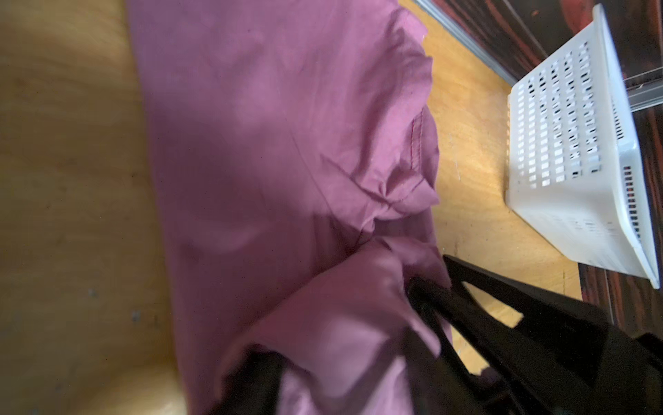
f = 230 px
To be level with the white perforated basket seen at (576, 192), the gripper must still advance 0.160 metres.
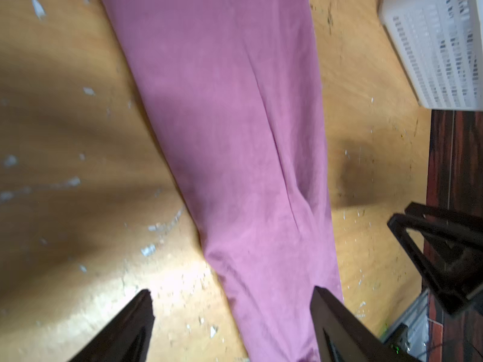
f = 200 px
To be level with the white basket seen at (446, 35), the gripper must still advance 0.268 metres.
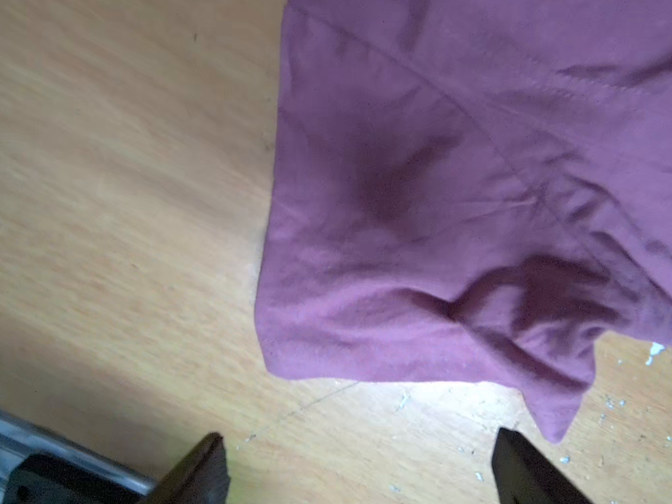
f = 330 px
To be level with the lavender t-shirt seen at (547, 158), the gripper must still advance 0.082 metres.
